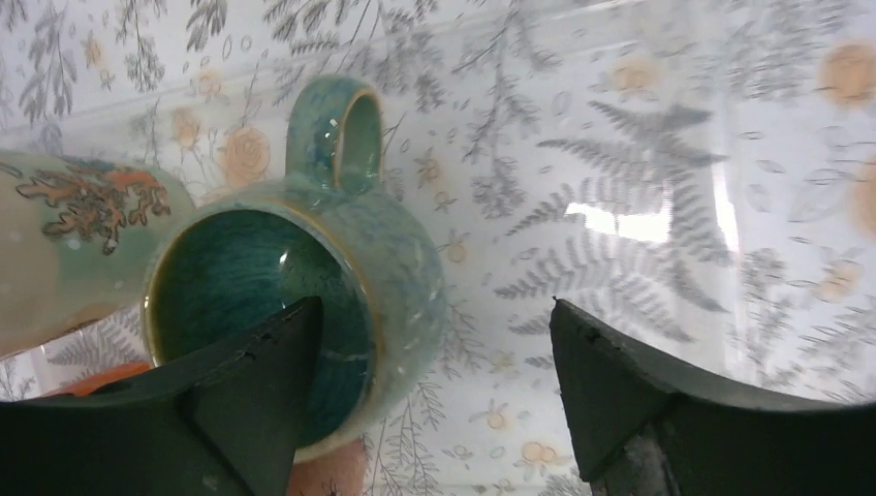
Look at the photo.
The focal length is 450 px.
Which direction should the beige patterned mug near (72, 238) be nudged, left or right, to bring it sideways toward the teal glazed mug near (310, 258) in the picture?
[A] left
[B] right
-> B
In a frame centered on the teal glazed mug near (310, 258) with image x pointing right, is the x coordinate of the beige patterned mug near (72, 238) negative or positive?
[A] negative
[B] positive
-> A
